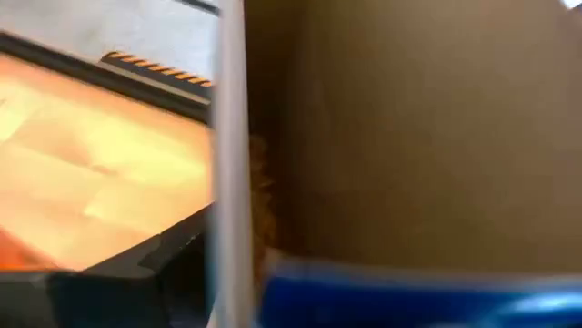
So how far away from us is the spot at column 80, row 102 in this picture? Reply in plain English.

Close to 0.353 metres.

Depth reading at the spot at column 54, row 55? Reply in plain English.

That's 0.357 metres.

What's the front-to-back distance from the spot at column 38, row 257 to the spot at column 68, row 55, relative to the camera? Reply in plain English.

About 0.085 metres further away.

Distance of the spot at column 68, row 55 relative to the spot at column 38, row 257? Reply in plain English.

Around 0.239 metres, point to point.

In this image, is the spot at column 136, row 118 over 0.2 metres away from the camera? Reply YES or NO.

YES

